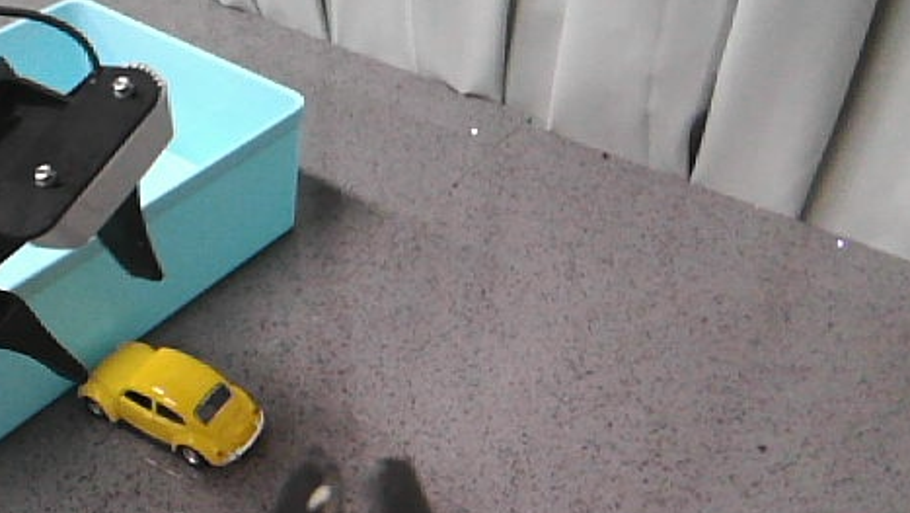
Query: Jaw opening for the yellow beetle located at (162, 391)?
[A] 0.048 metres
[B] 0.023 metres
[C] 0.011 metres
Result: [A] 0.048 metres
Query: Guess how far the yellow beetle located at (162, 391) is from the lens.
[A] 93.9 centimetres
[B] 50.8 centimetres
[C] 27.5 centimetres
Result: [B] 50.8 centimetres
